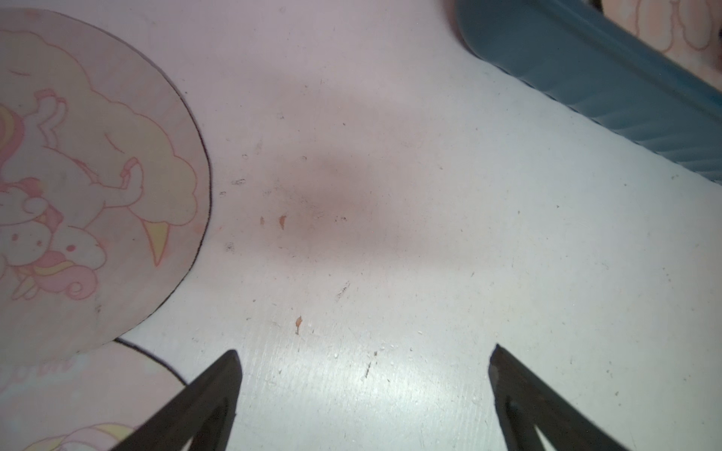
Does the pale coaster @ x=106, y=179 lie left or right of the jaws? Left.
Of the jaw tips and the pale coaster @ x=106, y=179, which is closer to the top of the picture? The pale coaster @ x=106, y=179.
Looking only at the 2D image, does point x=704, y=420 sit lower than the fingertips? Yes.
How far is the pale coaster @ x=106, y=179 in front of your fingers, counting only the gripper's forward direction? 77 mm.
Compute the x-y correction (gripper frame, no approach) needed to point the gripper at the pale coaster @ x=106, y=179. 147 mm left; 43 mm up.
